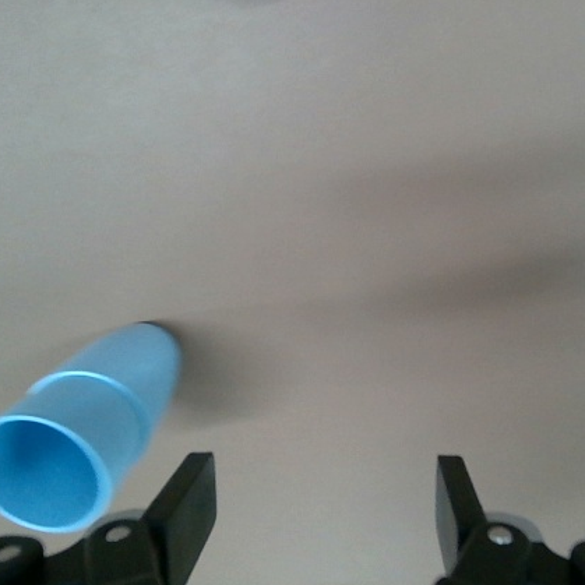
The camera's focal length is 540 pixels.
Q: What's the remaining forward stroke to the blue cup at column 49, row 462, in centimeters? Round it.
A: 16 centimeters ahead.
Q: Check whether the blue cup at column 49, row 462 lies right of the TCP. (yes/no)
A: no
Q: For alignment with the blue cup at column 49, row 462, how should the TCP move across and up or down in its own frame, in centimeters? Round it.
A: Move the gripper 18 centimeters to the left and 7 centimeters down.
